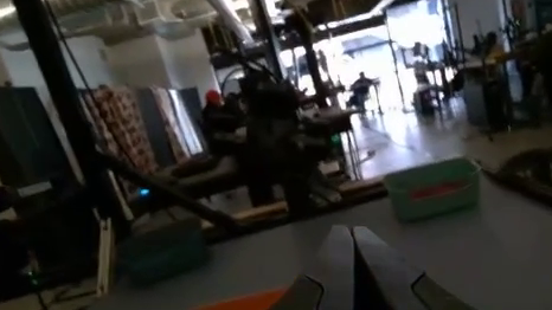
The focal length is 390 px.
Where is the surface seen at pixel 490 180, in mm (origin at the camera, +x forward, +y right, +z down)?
(680, 405, 47)

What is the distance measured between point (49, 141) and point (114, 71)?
192.9 centimetres

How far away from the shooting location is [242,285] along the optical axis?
22.21 inches

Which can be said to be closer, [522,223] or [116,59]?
[522,223]

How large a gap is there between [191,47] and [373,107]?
2.460 meters

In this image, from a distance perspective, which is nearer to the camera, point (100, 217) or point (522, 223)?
point (522, 223)

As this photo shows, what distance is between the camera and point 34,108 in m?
3.323

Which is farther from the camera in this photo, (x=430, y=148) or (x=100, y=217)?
(x=430, y=148)

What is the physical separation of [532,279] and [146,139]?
482.1 cm

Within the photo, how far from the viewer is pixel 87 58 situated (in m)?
4.791

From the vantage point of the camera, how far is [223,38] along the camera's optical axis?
5.048 meters

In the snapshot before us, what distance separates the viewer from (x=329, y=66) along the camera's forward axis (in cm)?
489.5

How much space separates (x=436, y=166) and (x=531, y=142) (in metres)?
3.323

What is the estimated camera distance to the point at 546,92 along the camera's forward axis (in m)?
3.914

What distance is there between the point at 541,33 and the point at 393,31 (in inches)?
66.89

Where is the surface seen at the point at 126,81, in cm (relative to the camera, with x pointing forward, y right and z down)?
(499.1, -182.8, -90.3)

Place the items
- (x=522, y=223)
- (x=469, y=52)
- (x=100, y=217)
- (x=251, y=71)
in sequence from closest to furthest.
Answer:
(x=522, y=223) < (x=251, y=71) < (x=100, y=217) < (x=469, y=52)

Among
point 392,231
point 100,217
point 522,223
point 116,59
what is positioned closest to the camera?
point 522,223

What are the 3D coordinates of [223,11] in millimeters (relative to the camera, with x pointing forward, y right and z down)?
(4455, -572, -1601)

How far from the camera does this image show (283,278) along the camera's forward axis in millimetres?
547

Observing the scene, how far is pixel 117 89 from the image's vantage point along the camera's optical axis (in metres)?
4.383

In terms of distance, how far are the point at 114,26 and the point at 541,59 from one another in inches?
192.45

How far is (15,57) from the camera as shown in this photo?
4.051 metres
